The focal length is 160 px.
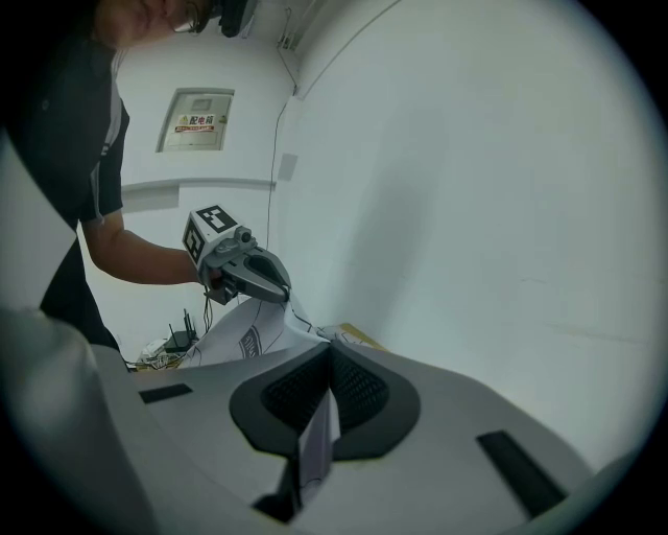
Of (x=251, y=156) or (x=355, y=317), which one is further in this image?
(x=251, y=156)

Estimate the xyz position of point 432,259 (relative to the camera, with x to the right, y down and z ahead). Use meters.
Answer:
(0.228, -0.016, 0.341)

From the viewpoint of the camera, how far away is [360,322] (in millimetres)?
546

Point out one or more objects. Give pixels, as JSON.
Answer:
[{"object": "tablecloth", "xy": [316, 440]}]

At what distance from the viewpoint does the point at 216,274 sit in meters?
0.211

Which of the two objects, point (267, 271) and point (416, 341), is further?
point (416, 341)

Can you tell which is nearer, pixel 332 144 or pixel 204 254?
pixel 204 254

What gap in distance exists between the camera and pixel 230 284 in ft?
0.741

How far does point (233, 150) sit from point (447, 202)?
1.243 meters

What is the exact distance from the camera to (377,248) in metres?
0.477

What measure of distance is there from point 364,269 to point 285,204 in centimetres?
86.6

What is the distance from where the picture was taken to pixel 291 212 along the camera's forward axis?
0.996 meters

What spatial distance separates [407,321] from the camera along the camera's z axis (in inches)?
15.85

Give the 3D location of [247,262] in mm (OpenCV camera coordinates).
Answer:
(-142, -6, 234)

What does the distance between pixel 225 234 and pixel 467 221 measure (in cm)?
44.9

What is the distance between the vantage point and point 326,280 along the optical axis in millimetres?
720

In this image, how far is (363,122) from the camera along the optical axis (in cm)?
44.7

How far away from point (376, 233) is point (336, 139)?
477 millimetres
